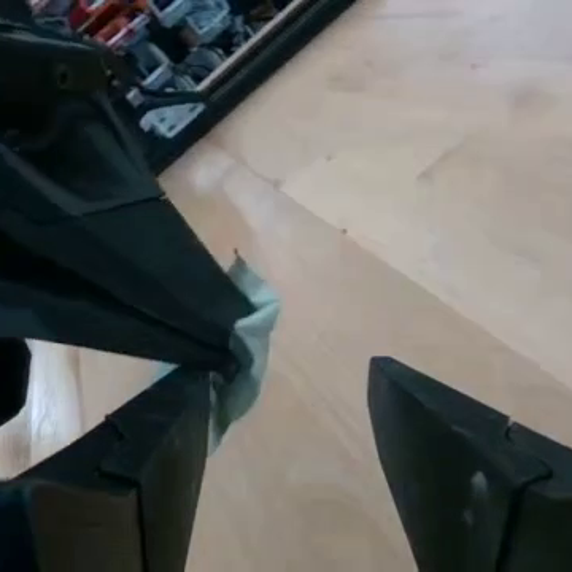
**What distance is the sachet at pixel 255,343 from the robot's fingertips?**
Approximately 1.3 cm

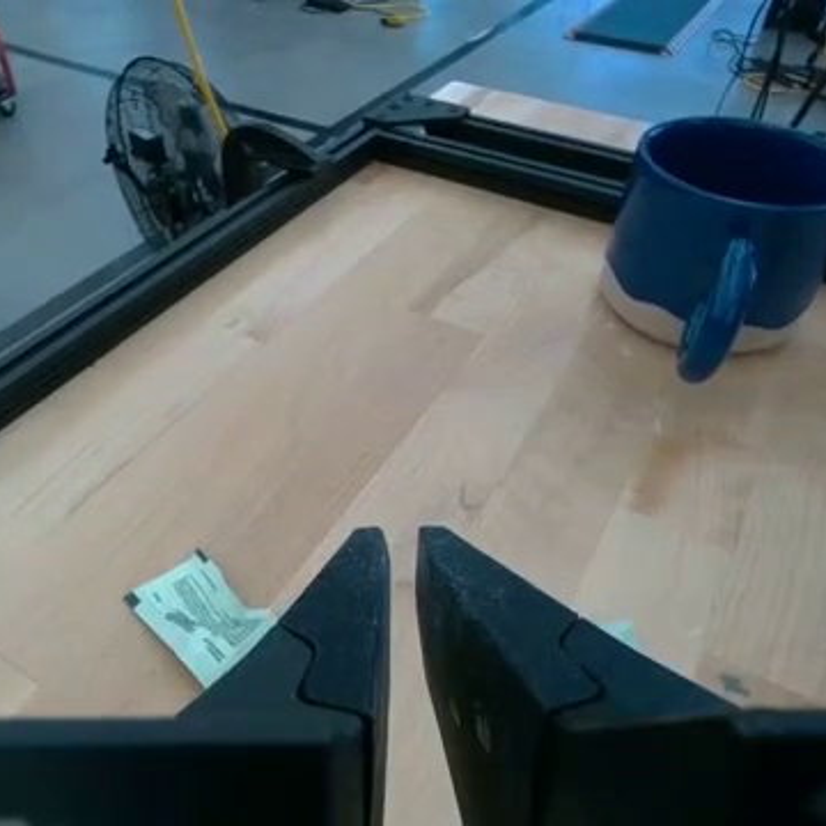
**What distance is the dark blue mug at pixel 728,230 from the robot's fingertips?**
Approximately 29.4 cm

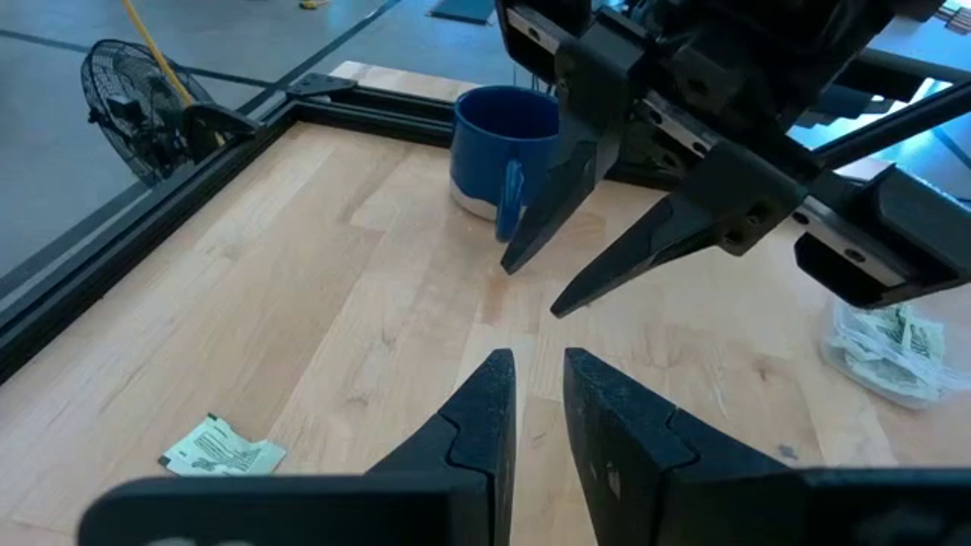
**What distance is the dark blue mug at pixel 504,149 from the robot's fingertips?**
Approximately 29.8 cm

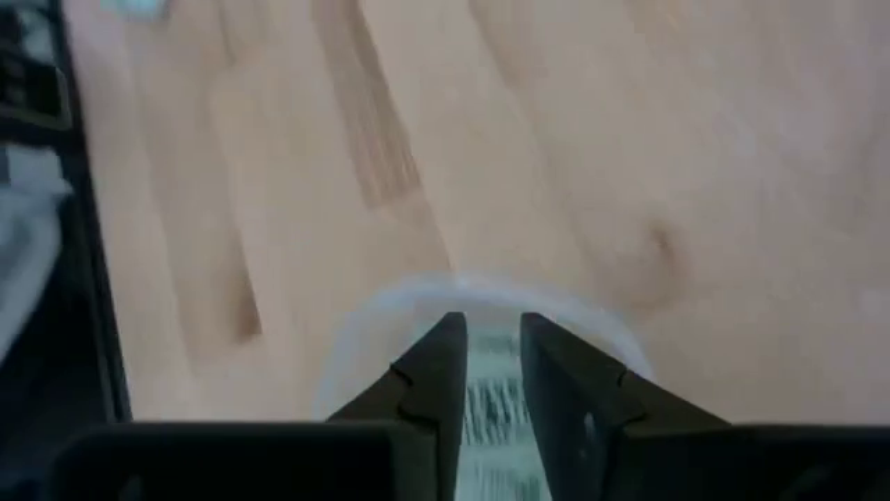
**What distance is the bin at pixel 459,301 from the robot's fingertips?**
Approximately 6.4 cm

